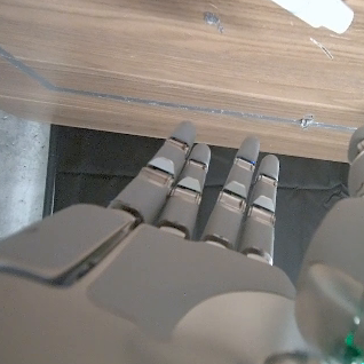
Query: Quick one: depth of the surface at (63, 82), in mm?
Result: 438 mm.
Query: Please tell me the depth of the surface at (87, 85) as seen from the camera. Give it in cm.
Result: 42.8 cm.
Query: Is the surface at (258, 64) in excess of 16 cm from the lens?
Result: Yes.
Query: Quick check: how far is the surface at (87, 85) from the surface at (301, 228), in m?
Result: 0.559 m.
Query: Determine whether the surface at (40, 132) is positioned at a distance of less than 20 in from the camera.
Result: No.
